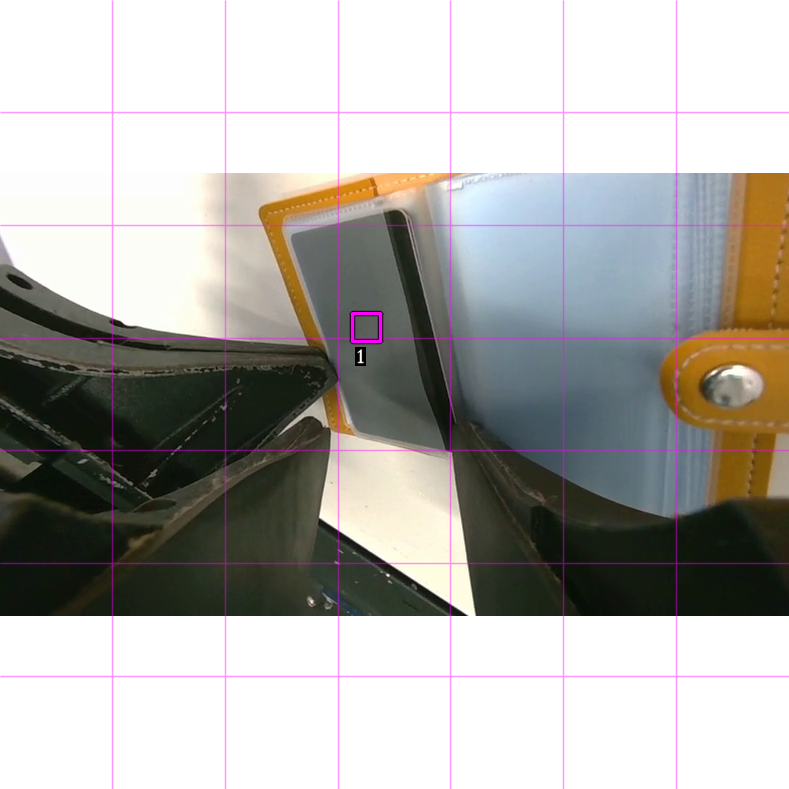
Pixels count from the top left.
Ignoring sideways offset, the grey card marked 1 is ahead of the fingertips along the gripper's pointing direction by 1.4 inches.
